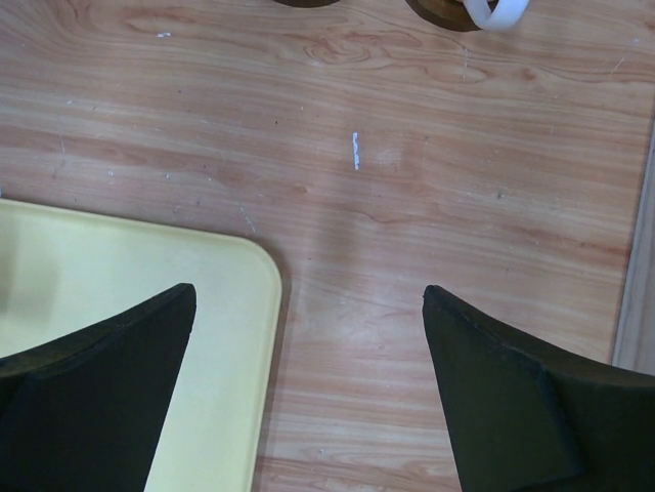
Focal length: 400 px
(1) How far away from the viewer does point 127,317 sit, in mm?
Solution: 107 millimeters
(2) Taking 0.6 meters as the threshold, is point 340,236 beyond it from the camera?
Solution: No
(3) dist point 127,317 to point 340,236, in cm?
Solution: 18.7 centimeters
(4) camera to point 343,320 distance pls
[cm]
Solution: 28.2 centimeters
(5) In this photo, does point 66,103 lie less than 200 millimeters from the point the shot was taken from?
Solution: No
